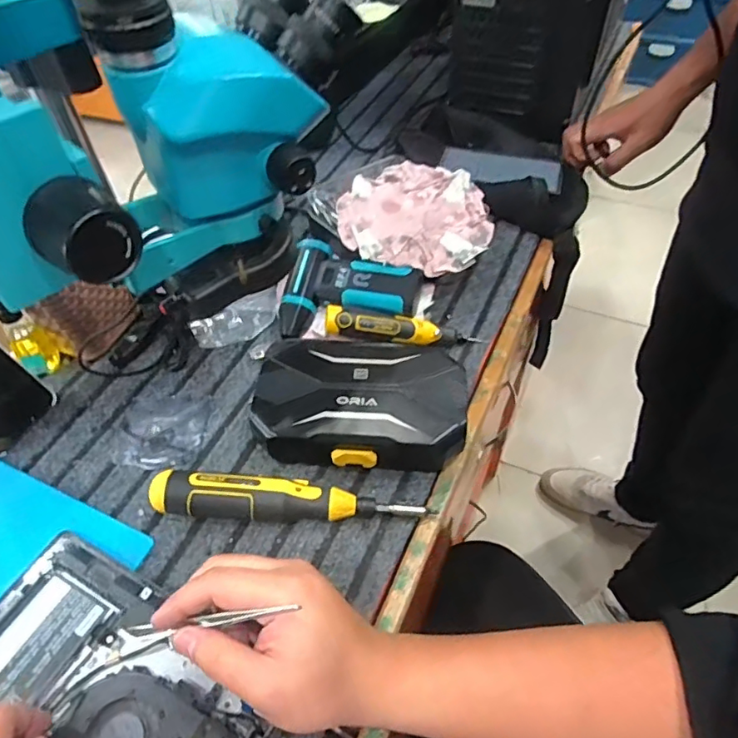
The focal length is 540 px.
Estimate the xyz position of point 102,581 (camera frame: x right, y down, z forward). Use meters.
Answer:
(-0.203, 0.162, 0.404)

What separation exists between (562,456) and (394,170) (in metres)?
1.014

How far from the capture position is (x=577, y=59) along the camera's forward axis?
736mm

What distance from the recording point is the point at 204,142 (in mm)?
348

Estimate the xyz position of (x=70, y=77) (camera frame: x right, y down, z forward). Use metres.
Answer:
(-0.234, -0.227, 0.435)

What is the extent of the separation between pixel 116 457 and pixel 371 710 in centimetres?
32.0

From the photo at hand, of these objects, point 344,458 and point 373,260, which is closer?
point 344,458

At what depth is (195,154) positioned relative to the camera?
0.353m

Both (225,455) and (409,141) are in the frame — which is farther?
(409,141)

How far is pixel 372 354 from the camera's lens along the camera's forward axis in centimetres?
51.0

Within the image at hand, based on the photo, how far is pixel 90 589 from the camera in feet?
1.308

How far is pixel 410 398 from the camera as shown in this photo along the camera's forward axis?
1.544ft

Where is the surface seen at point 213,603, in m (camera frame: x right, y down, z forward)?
(-0.092, 0.139, 0.314)

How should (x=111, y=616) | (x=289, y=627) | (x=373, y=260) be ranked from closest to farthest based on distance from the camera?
1. (x=289, y=627)
2. (x=111, y=616)
3. (x=373, y=260)

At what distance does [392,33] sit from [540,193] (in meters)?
0.671

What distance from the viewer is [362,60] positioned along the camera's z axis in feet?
3.692

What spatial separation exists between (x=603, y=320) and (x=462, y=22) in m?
0.988

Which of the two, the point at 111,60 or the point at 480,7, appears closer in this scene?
the point at 111,60

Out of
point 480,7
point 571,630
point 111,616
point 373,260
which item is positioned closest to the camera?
point 571,630

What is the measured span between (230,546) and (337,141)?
633 mm

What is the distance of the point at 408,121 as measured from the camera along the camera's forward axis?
31.57 inches

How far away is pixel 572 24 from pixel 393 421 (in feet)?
1.932

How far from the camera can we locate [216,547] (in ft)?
1.431
